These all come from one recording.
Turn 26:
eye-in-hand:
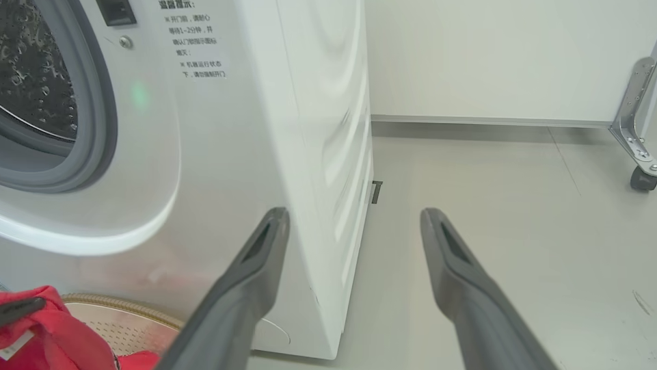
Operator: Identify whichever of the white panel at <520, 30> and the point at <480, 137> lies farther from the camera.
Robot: The point at <480, 137>.
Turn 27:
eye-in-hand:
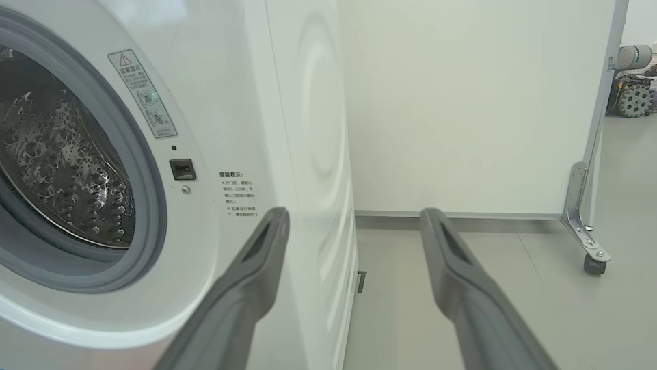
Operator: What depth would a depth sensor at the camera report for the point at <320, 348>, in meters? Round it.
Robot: About 0.46 metres.
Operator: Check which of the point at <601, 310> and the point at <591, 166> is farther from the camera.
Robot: The point at <591, 166>.
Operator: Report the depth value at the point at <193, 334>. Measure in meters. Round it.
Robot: About 0.07 metres.
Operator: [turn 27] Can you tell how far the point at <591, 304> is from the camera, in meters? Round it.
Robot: About 0.72 metres.
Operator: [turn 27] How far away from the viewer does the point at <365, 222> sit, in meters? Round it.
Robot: About 1.17 metres.
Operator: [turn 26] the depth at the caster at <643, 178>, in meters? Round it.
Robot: About 0.69 metres.
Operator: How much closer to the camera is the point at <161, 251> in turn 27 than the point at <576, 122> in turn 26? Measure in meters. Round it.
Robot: 0.44 metres.
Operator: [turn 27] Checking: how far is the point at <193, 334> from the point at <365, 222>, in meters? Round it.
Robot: About 1.12 metres.
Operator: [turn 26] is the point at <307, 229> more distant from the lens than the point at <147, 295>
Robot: Nope.
